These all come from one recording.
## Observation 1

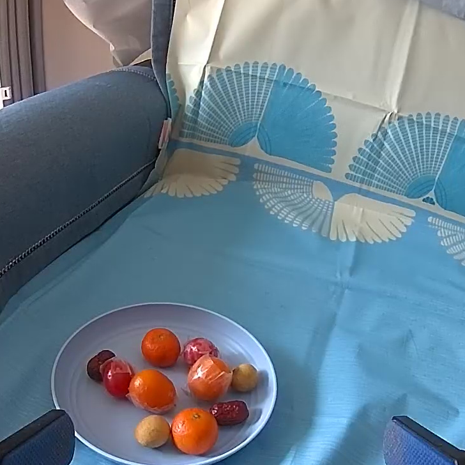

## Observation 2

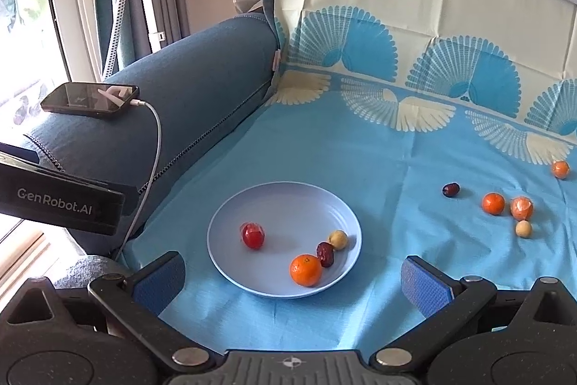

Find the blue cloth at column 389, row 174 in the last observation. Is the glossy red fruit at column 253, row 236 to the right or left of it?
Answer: Left.
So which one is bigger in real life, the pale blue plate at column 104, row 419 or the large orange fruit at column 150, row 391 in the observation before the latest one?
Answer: The pale blue plate.
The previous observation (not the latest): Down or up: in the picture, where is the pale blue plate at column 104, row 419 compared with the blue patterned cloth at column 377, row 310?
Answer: Down.
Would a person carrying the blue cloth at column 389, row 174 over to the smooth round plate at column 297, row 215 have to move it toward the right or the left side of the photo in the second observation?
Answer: Left.
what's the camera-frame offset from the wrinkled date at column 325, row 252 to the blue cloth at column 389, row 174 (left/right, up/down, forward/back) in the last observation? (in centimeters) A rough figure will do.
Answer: Right by 12cm, then up by 10cm, then forward by 15cm.
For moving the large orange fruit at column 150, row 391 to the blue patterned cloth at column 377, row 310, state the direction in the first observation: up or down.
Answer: Up.
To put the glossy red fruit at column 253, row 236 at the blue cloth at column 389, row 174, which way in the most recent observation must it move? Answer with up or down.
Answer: Up.
